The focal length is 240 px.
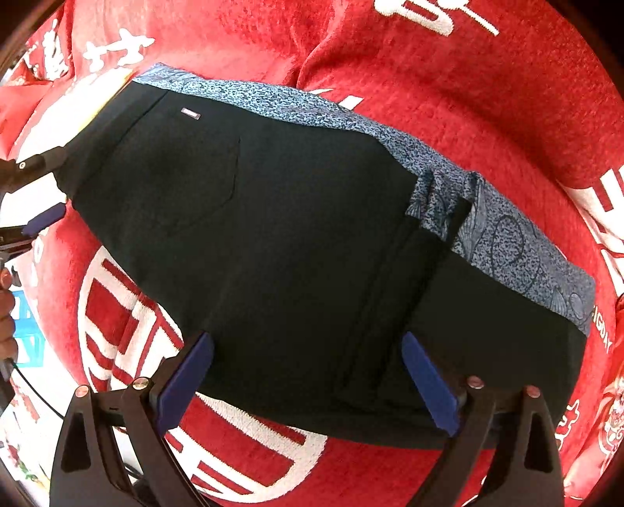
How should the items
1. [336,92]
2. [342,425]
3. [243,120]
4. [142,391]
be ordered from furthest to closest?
1. [336,92]
2. [243,120]
3. [342,425]
4. [142,391]

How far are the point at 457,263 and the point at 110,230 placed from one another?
0.24 meters

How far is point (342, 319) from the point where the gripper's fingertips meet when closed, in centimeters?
2.1

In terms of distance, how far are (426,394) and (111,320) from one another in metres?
0.24

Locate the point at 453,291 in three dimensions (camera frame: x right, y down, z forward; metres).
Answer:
(0.080, 0.013, 0.113)

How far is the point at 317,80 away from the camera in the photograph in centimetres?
20.8

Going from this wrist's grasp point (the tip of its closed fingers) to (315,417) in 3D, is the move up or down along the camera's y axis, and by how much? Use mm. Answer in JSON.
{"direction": "down", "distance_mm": 45}

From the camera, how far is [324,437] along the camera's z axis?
0.411 ft

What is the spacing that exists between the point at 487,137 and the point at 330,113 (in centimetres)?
17.7

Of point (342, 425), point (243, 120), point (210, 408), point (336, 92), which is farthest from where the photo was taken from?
point (336, 92)

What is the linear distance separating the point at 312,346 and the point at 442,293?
7.6 cm

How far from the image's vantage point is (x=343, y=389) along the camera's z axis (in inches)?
4.45

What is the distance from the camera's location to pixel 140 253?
5.66 inches

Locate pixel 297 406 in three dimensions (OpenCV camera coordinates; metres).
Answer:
(-0.005, 0.075, 0.114)

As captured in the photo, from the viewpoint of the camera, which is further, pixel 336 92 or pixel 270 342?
pixel 336 92

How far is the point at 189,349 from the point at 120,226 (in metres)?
0.13

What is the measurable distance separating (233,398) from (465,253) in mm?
157

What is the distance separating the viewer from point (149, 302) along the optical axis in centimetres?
17.1

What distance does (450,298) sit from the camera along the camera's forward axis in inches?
4.42

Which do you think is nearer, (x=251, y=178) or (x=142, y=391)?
(x=142, y=391)

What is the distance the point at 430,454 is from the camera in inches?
4.59

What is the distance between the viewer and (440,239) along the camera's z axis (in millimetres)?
119

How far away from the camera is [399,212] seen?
136mm

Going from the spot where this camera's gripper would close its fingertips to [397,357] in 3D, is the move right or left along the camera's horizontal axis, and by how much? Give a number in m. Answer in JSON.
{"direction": "right", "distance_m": 0.046}

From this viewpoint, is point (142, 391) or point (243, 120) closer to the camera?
point (142, 391)

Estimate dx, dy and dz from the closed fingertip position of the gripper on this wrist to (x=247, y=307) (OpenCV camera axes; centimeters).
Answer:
(-3.4, -1.4, 0.0)

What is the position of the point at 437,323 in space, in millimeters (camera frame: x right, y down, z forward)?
(69, 30, 111)
